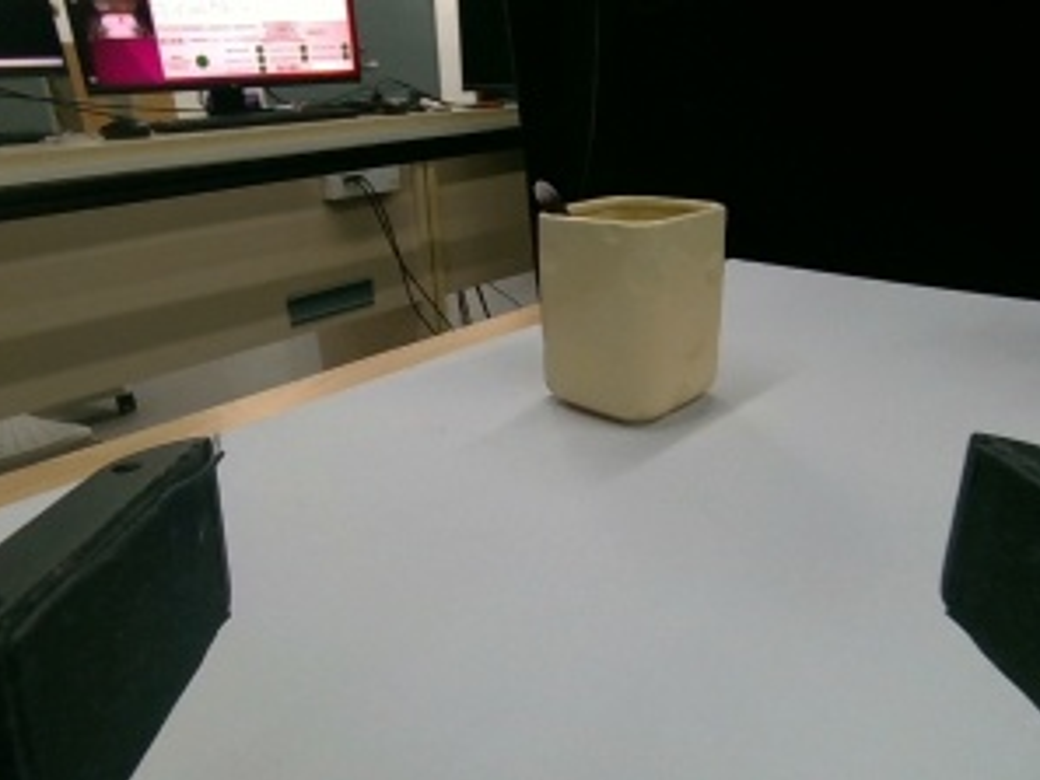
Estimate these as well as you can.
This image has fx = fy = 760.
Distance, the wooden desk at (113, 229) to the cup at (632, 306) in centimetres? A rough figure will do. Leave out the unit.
121

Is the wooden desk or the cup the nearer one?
cup

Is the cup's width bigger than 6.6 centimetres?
yes

